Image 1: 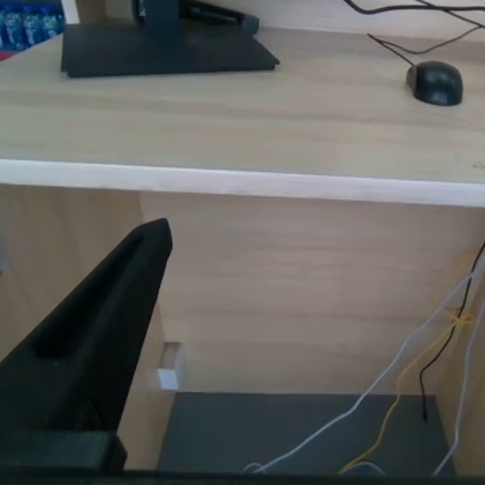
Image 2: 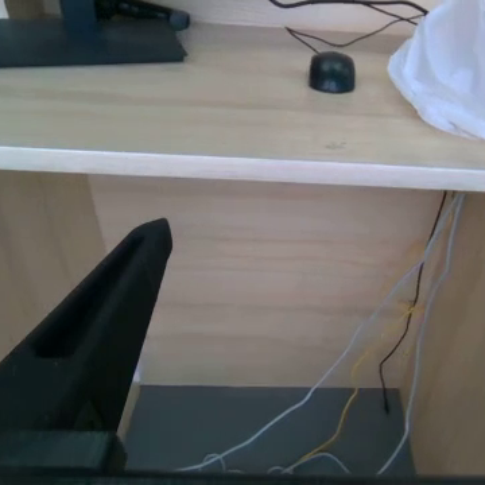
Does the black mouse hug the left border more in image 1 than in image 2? No.
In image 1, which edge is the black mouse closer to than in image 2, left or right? Right.
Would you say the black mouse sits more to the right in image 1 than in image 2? Yes.
